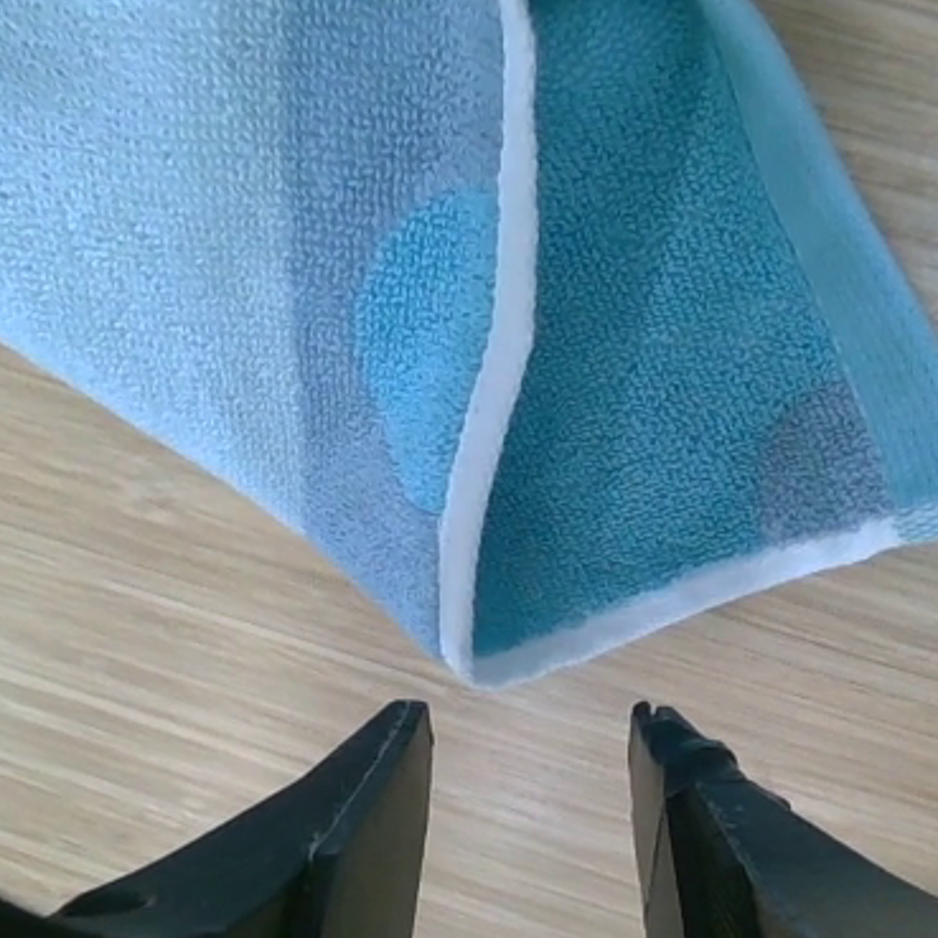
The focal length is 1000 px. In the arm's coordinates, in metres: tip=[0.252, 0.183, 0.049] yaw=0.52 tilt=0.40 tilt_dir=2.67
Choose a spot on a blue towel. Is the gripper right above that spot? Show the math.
Blue towel: pixel (237, 217)
Spot straight below the gripper: (546, 666)
Offset right in the image ≈ -0.041 m
Offset up in the image ≈ 0.068 m
Image right, in the arm's axes = (cos(yaw), sin(yaw)) = (cos(0.52), sin(0.52)) = (0.868, 0.497)
Image up, in the arm's axes = (-sin(yaw), cos(yaw)) = (-0.497, 0.868)
Move = offset right × image right + offset up × image up = -0.041 × (0.868, 0.497) + 0.068 × (-0.497, 0.868) = (-0.069, 0.039) m
New position = tip + move = (0.252, 0.183) + (-0.069, 0.039) = (0.183, 0.222) m
Length of the move = √((-0.069)² + 0.039²) = 0.079 m
Lined up (within 0.02 m)? 0.079 ≥ 0.02, so no
